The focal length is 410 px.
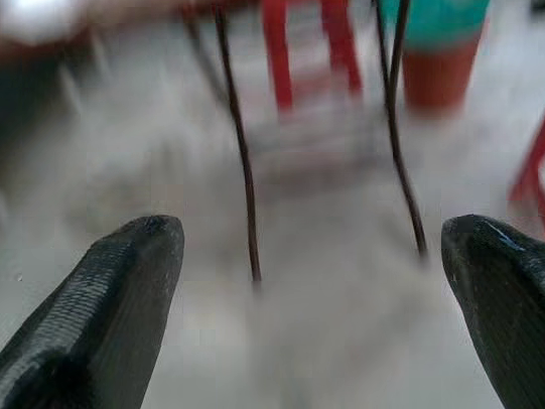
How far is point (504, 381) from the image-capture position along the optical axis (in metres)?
0.074

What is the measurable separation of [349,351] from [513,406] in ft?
3.053

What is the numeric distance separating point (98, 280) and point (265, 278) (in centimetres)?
110.3

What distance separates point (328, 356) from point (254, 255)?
0.381 metres

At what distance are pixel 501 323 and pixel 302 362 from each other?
0.939m

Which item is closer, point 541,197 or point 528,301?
point 528,301

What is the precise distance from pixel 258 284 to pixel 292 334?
0.193 m

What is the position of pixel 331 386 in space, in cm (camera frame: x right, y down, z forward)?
(13.2, 40.2, 90.1)

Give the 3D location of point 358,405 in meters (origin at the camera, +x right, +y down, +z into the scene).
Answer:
(0.183, 0.429, 0.867)

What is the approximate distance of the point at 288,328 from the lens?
39.89 inches

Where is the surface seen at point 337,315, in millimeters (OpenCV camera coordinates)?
(162, 275, 1008)

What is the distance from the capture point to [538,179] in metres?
1.022

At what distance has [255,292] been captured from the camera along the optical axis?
1.120 meters

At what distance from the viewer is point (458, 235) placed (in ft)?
0.300

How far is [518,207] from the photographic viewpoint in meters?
1.090

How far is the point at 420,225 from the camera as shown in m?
1.080

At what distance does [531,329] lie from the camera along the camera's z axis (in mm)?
65

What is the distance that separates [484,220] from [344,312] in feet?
3.177

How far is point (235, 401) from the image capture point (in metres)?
0.921
